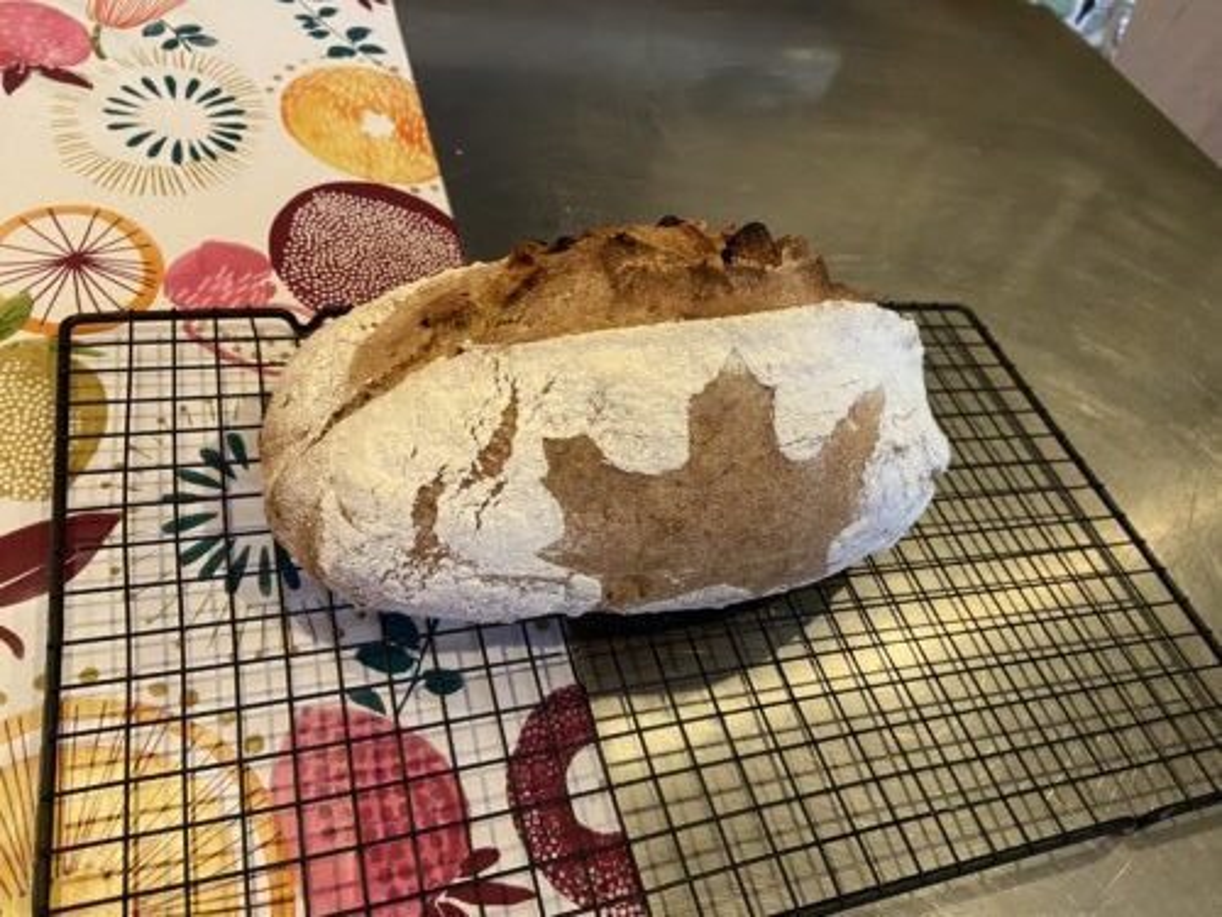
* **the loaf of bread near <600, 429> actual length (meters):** 0.255
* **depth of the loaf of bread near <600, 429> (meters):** 0.584
